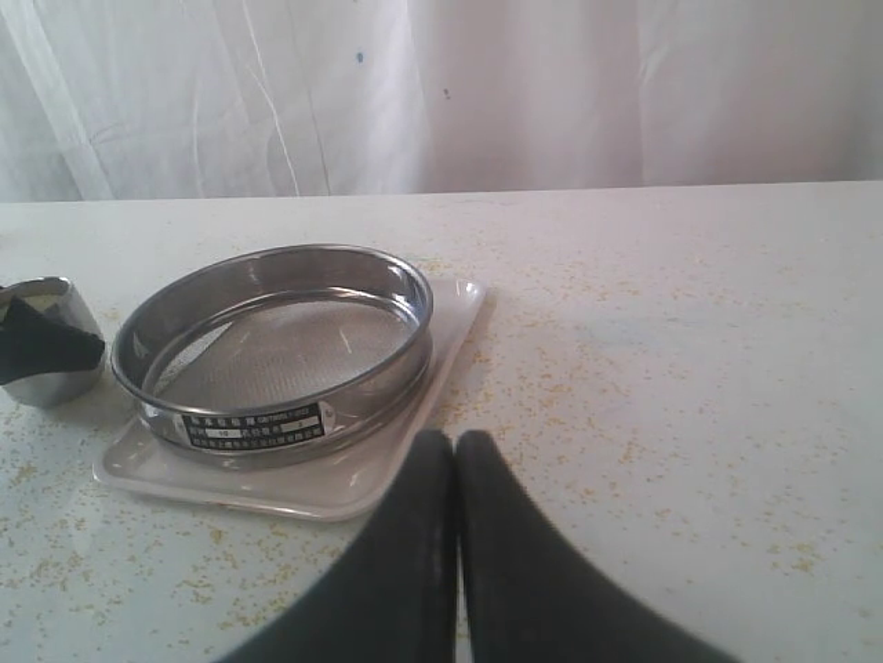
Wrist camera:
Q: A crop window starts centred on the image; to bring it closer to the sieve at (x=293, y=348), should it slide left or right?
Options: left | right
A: left
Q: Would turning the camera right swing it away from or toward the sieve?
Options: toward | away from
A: away from
